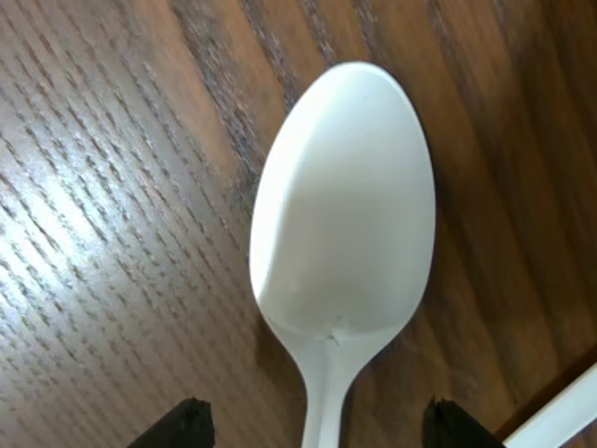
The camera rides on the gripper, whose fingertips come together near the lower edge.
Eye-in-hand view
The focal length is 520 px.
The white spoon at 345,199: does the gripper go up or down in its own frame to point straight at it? up
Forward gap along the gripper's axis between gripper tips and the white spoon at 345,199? 29 mm
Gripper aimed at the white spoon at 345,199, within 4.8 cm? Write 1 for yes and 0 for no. 1
